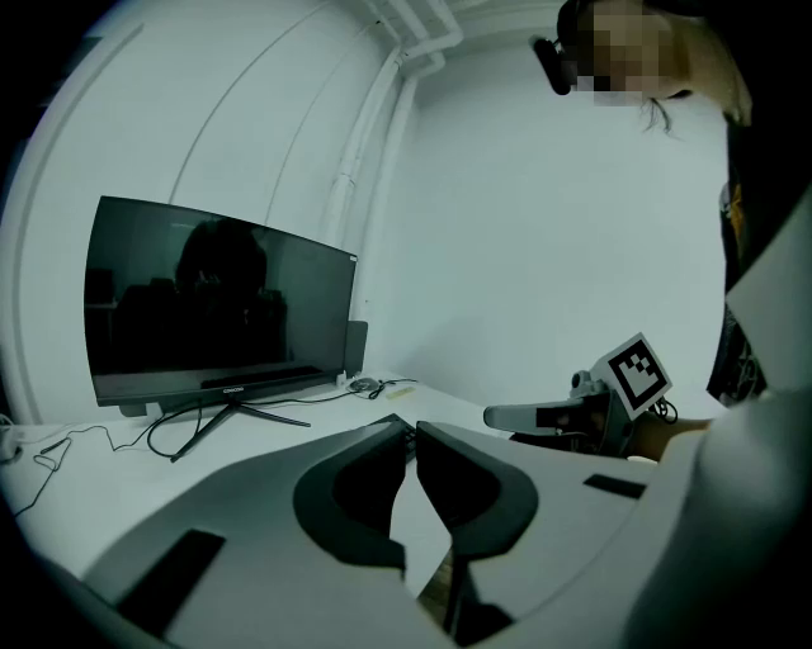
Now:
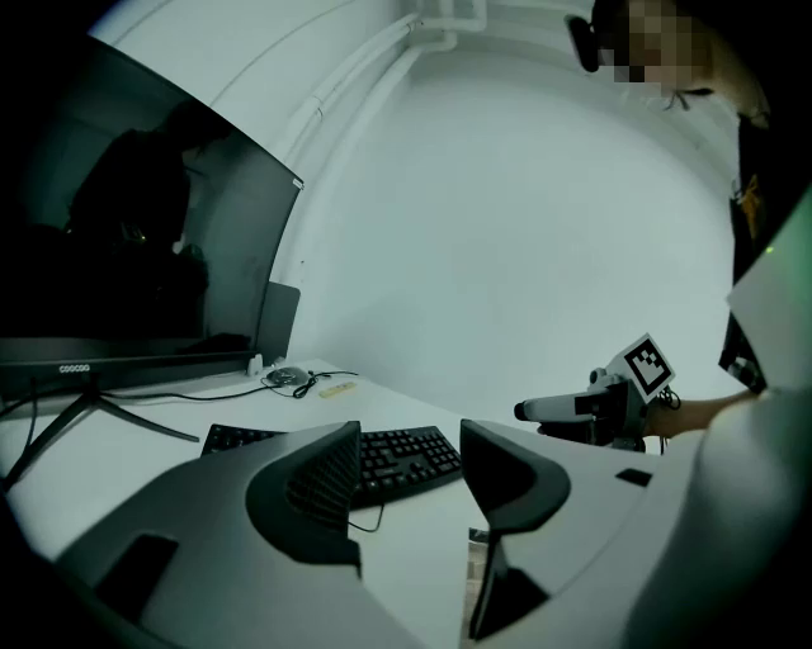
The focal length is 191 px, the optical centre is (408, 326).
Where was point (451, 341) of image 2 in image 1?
[488, 350]
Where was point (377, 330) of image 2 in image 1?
[429, 345]
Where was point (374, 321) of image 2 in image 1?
[427, 338]
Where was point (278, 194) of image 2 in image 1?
[341, 270]
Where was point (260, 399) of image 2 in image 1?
[347, 401]
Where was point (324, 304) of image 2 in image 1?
[386, 327]
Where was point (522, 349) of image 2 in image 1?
[552, 352]
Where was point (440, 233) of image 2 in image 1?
[470, 259]
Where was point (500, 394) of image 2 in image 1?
[535, 394]
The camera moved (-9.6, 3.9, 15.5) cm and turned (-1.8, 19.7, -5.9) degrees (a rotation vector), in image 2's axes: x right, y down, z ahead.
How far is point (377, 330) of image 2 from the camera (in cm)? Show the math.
In image 1: (429, 345)
Lens distortion: small
Without the rotation = (429, 345) rotated by (1.8, -19.7, 5.9) degrees = (361, 338)
Disparity in x = 361 - 377 = -16 px
Pixels from centre = 361 - 408 = -47 px
Depth = (focal length · move right - pixels from centre · move ahead) / disparity = (191 · (-9.6) - (-47) · 15.5) / (-16) = (-1833.6 - (-728.5)) / (-16) = -1105.1 / (-16) = 69.1 cm
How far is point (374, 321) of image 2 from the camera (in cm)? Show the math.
In image 1: (427, 338)
Lens distortion: small
Without the rotation = (427, 338) rotated by (1.8, -19.7, 5.9) degrees = (359, 331)
Disparity in x = 359 - 374 = -15 px
Pixels from centre = 359 - 408 = -49 px
Depth = (focal length · move right - pixels from centre · move ahead) / disparity = (191 · (-9.6) - (-49) · 15.5) / (-15) = (-1833.6 - (-759.5)) / (-15) = -1074.1 / (-15) = 71.6 cm
